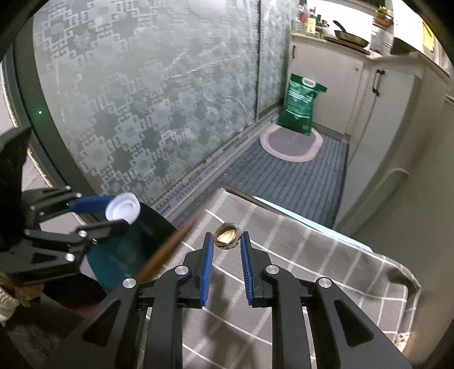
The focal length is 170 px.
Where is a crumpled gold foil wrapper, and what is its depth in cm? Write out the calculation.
Pixel: (227, 235)
Edges: (220, 248), (234, 224)
Span in pixels = sqrt((234 - 220)^2 + (248 - 224)^2) = 28 px
Physical span: about 2.1 cm
Depth = focal length * physical span / span in pixels = 170 * 2.1 / 28 = 12.8 cm
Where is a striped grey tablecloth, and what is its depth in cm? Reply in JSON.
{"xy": [284, 255], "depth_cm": 15.9}
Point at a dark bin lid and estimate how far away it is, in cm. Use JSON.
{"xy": [142, 244], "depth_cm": 50.7}
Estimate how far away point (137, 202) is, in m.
0.165
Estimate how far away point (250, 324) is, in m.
0.118
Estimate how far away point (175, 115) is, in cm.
50.4
